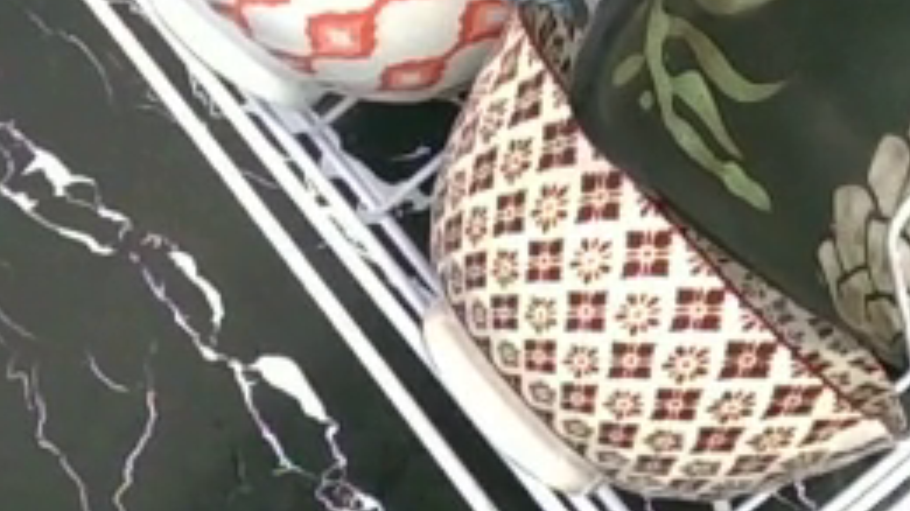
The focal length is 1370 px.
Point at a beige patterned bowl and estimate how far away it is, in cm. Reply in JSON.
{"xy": [600, 341], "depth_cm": 23.9}
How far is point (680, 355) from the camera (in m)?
0.234
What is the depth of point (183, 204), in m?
0.394
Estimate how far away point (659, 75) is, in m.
0.211
